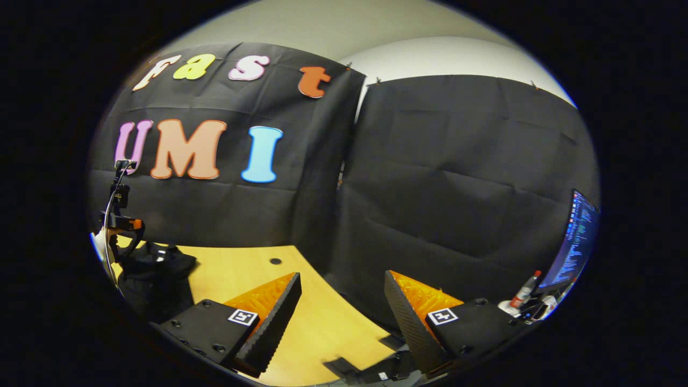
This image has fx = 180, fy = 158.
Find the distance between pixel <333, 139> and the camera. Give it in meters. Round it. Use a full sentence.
The distance between the lens and pixel <333, 139> is 0.97 meters.
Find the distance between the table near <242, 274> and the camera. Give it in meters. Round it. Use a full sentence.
The distance between the lens and the table near <242, 274> is 0.56 meters.
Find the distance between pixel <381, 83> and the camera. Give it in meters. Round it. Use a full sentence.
The distance between the lens and pixel <381, 83> is 0.90 meters.
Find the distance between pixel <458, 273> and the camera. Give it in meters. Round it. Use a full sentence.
The distance between the lens and pixel <458, 273> is 0.59 meters.
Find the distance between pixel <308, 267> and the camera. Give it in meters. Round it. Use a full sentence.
The distance between the lens and pixel <308, 267> is 0.73 meters.
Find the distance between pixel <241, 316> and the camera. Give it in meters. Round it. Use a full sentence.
The distance between the lens and pixel <241, 316> is 0.06 meters.
